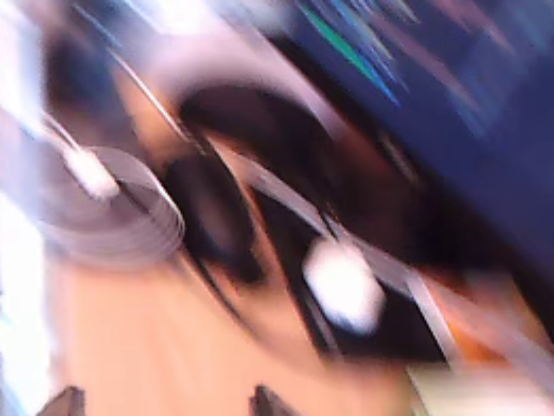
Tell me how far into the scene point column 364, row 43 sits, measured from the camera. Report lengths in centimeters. 79.2 centimetres
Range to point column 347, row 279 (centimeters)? 78.4 centimetres
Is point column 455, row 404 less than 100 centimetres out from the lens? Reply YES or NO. YES
